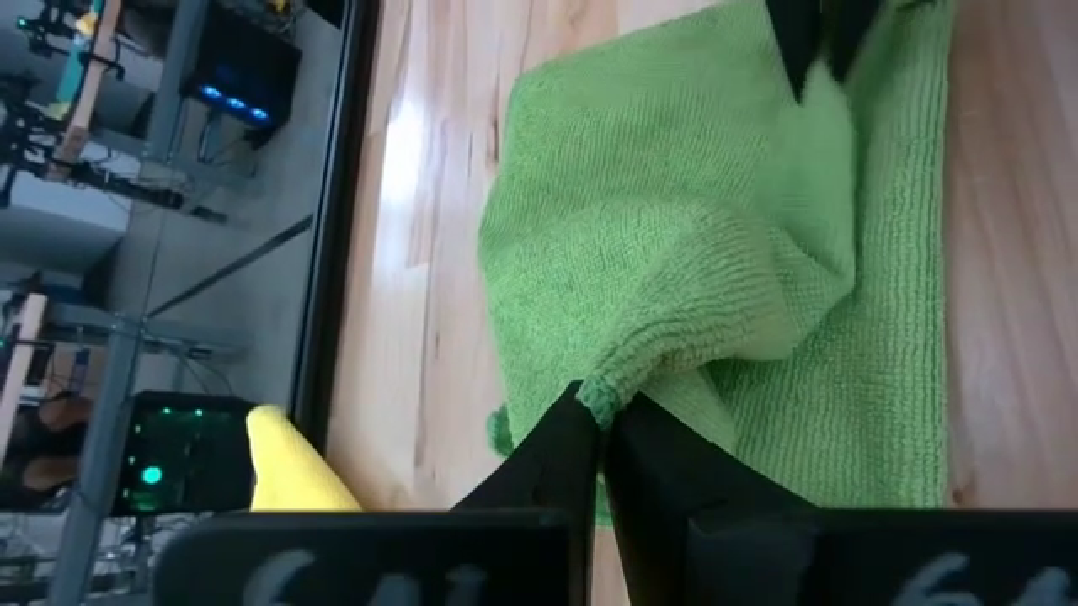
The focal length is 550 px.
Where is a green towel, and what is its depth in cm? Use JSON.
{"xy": [713, 241], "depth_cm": 11.7}
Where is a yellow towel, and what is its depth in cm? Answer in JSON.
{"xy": [297, 482], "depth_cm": 30.0}
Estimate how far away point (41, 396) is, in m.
2.392
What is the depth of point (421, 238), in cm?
32.0
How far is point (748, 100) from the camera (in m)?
0.184
